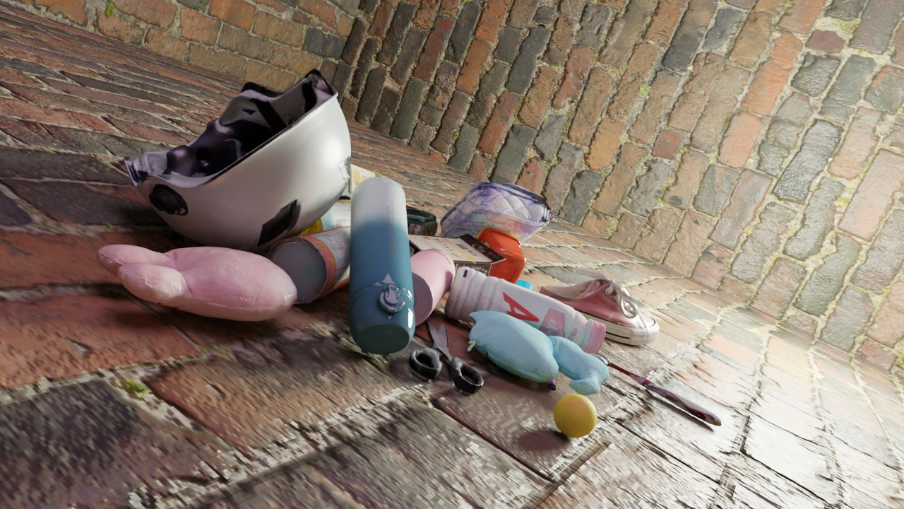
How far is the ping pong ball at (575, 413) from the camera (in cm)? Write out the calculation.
Opposite edges: (553, 416), (597, 416)
Physical size ~ 4.2 cm
Apparent size = 597 - 553 = 44 px
Focal length ~ 650 px
Distance from the camera = focal length * physical size / apparent size = 650 * 4.2 / 44 = 62.0 cm
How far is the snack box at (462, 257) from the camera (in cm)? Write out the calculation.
Opposite edges: (409, 239), (503, 259)
Physical size ~ 14.5 cm
Apparent size = sqrt((503 - 409)**2 + (259 - 239)**2) = 96 px
Distance from the camera = focal length * physical size / apparent size = 650 * 14.5 / 96 = 98.2 cm
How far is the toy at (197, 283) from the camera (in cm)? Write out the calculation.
Opposite edges: (100, 264), (296, 288)
Physical size ~ 16.8 cm
Apparent size = sqrt((296 - 100)**2 + (288 - 264)**2) = 197 px
Distance from the camera = focal length * physical size / apparent size = 650 * 16.8 / 197 = 55.4 cm
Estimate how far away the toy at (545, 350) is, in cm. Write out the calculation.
Opposite edges: (469, 314), (609, 372)
Physical size ~ 17.0 cm
Apparent size = sqrt((609 - 469)**2 + (372 - 314)**2) = 152 px
Distance from the camera = focal length * physical size / apparent size = 650 * 17.0 / 152 = 72.7 cm
